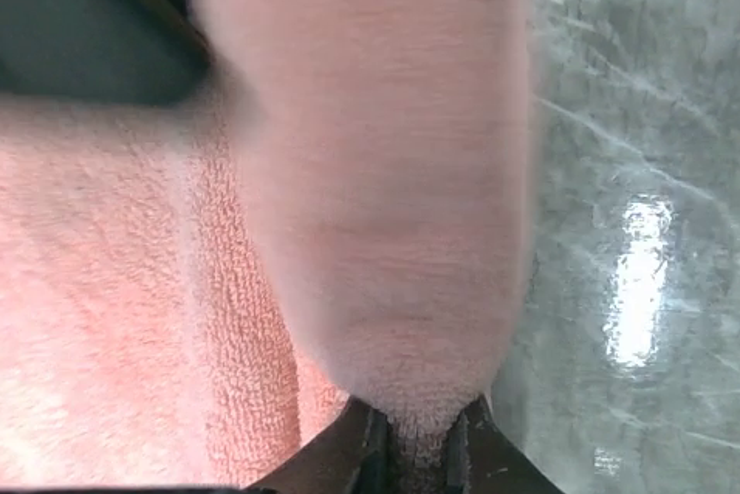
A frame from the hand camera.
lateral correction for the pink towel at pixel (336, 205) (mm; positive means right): -24
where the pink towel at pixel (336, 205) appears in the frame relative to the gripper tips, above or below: above
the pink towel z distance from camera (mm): 149
